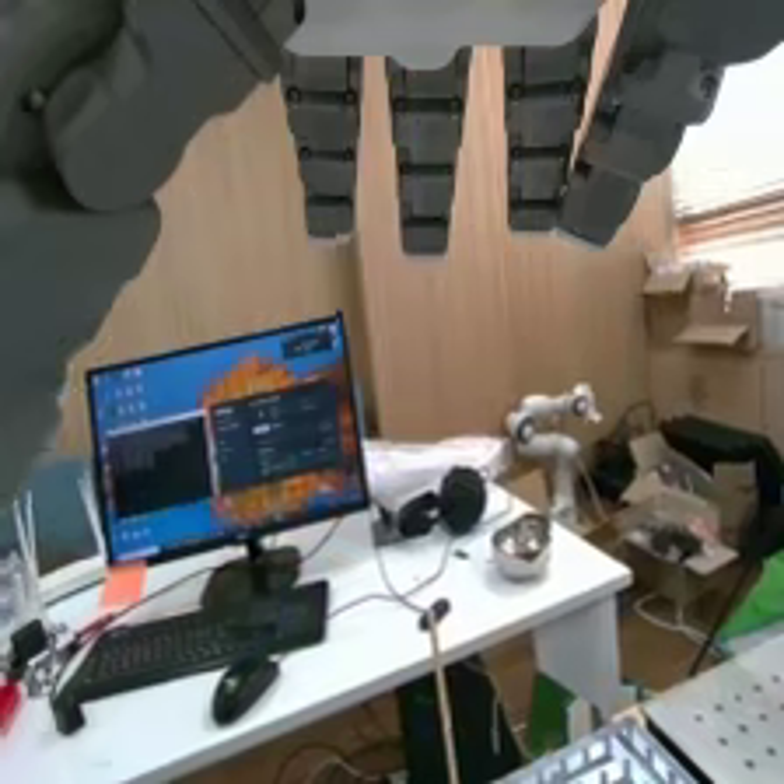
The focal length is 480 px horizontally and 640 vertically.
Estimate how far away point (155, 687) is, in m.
0.781
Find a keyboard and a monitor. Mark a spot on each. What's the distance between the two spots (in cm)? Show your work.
Keyboard: pixel (120, 659), depth ≈ 83.9 cm
Monitor: pixel (239, 439), depth ≈ 102.1 cm
Difference in the image plane ≈ 31.9 cm
Depth difference = 102.1 − 83.9 = 18.2 cm
Total distance = √(difference in the image plane² + depth difference²) = √(31.9² + 18.2²) = 36.7 cm
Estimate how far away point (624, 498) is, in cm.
240.4
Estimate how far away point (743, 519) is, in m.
2.067
